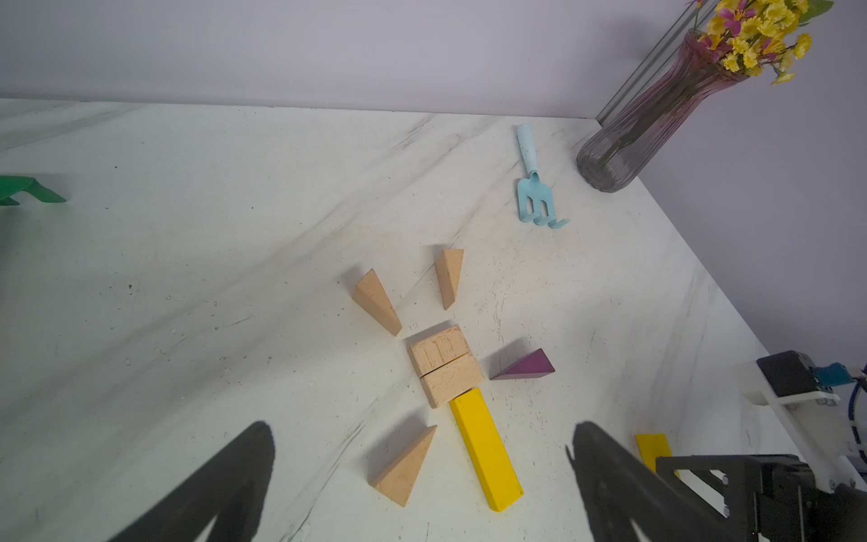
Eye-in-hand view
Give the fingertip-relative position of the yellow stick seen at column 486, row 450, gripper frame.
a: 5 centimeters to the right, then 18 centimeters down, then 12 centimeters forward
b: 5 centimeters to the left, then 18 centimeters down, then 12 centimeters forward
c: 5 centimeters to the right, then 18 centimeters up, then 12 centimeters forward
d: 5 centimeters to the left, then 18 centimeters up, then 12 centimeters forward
a
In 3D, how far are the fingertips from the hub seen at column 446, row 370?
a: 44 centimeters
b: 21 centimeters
b
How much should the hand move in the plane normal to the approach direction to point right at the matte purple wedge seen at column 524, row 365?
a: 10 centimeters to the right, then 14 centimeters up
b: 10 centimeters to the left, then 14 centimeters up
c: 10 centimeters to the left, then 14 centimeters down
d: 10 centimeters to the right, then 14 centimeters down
d
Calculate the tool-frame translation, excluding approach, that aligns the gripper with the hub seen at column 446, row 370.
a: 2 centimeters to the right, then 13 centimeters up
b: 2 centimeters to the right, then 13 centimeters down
b
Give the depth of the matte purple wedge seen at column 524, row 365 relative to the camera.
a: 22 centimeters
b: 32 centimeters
b
